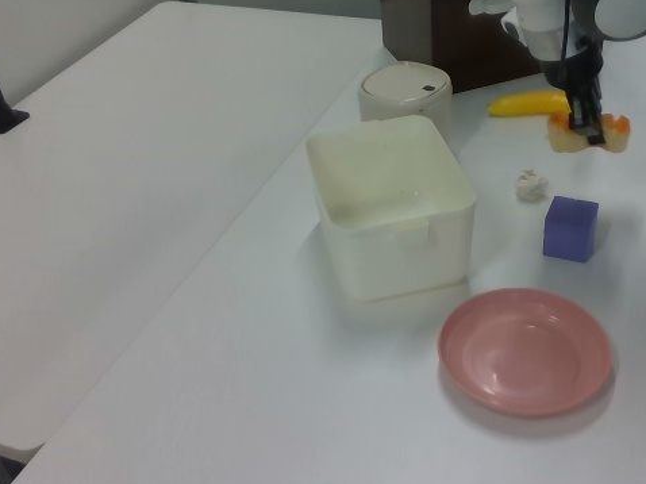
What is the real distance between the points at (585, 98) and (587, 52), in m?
0.068
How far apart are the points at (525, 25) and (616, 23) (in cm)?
15.6
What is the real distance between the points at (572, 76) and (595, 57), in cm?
3.6
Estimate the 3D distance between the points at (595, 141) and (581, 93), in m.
0.108
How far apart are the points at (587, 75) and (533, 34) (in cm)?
9.5
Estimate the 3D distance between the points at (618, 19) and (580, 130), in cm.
24.4
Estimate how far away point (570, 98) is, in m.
1.055
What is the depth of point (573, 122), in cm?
105.7
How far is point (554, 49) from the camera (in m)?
0.993
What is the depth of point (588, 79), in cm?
103.5
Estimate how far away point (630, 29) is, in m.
0.858
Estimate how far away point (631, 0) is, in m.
0.835
